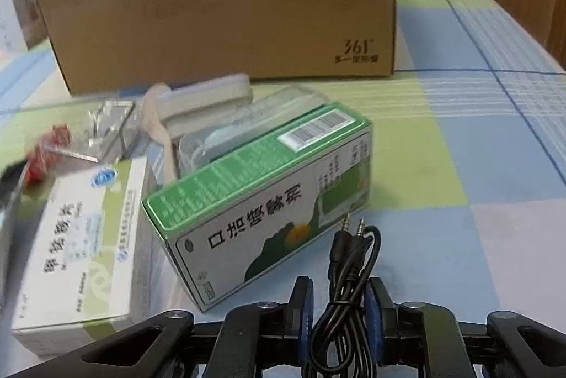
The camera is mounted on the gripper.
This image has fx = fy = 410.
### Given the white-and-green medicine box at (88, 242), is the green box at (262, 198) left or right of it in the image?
Right.

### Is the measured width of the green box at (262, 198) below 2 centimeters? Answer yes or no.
No.

